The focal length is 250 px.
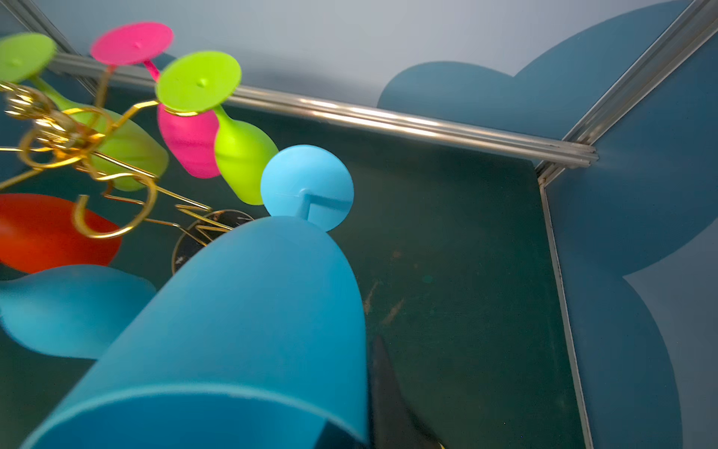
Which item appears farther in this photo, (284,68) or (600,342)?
(284,68)

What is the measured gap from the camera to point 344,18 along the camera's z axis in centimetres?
44.6

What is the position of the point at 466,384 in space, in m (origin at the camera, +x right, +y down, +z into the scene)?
(0.162, 0.257, 0.388)

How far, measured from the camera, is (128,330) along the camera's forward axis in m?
0.06

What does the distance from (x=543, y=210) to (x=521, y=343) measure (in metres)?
0.27

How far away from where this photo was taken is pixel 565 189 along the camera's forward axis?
0.55m

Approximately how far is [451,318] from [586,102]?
0.47 meters

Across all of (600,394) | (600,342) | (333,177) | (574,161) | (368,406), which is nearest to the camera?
(368,406)

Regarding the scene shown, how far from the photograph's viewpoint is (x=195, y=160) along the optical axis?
358 millimetres

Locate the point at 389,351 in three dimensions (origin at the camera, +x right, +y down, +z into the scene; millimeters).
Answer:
(45, 220, 406)

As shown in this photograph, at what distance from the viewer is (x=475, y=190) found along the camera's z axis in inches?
21.84

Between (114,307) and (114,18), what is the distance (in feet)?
2.01

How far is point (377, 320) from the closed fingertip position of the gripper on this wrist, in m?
0.36

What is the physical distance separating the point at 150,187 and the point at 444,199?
19.16 inches

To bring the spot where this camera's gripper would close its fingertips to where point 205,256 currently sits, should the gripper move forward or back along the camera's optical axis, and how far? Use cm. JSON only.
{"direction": "back", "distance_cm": 1.7}

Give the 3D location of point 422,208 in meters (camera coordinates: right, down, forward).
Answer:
(0.127, 0.005, 0.530)

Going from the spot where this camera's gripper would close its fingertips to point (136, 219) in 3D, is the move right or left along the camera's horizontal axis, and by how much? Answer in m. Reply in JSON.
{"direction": "left", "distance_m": 0.157}

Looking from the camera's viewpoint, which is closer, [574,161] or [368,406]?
[368,406]

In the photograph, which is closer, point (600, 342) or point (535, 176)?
point (600, 342)

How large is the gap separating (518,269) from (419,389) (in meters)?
0.27

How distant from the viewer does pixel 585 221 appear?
48.5 cm

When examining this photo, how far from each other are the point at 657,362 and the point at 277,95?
76.7cm

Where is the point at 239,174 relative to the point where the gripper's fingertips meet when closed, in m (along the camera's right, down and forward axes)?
(-0.147, -0.086, 0.211)

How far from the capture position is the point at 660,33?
1.260ft

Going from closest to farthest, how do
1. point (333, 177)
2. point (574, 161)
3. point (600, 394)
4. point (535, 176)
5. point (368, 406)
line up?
point (368, 406)
point (333, 177)
point (600, 394)
point (574, 161)
point (535, 176)

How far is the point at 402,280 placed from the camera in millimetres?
459

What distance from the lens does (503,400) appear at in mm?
380
